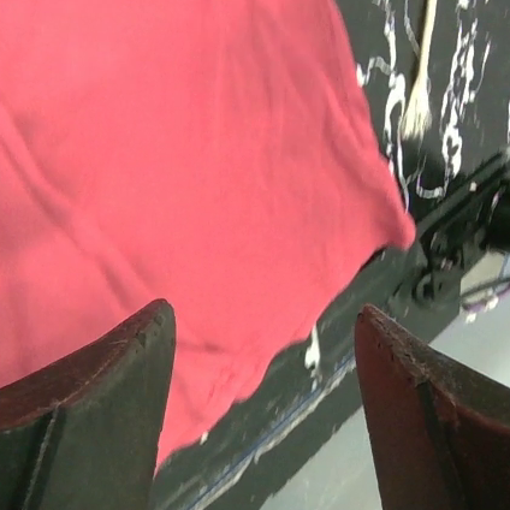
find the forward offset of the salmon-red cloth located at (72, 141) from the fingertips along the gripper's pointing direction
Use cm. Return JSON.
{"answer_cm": 7.5}
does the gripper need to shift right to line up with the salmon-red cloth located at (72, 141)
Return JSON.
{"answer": false}
